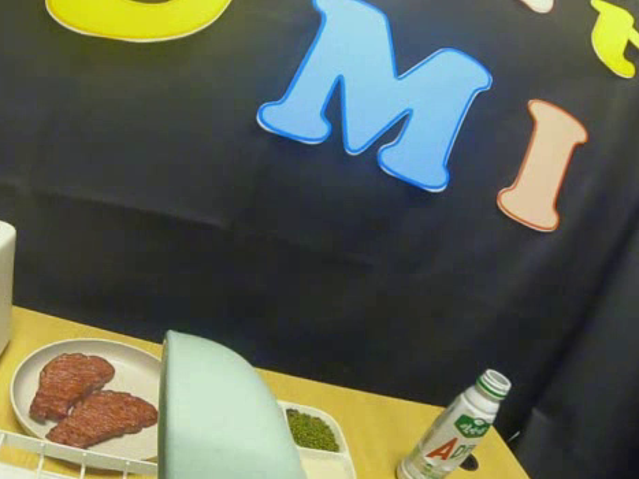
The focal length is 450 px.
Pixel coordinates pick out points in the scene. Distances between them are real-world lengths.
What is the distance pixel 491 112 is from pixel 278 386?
647 mm

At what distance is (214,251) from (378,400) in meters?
0.371

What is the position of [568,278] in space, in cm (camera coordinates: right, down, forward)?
(54.6, 6.5, 87.8)

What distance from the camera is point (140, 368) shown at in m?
0.475

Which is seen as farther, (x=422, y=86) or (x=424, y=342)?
(x=424, y=342)

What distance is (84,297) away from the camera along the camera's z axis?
0.606 metres

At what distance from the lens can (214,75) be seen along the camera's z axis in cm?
59.1

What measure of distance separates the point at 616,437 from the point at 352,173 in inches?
32.81

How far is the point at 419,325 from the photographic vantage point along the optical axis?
0.811m

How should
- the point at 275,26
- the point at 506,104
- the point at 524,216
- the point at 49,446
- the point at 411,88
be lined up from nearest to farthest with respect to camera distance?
1. the point at 49,446
2. the point at 275,26
3. the point at 411,88
4. the point at 506,104
5. the point at 524,216

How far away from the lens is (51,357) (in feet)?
1.366

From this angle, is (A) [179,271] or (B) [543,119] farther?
(B) [543,119]

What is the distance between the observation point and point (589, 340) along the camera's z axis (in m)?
0.878

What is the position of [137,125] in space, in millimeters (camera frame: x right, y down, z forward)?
(-243, -196, 574)

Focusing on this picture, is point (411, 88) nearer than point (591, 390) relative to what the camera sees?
Yes

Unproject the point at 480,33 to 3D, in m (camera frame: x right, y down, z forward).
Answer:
(0.288, -0.449, 0.695)

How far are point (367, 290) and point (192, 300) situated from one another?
11.60 inches

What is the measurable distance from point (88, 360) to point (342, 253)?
0.435m

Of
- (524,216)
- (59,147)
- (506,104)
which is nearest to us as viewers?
(59,147)

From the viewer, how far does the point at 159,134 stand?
58.9 cm

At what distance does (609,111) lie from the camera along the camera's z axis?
32.12 inches

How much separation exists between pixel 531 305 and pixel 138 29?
91.4 cm

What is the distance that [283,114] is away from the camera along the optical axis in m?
0.638
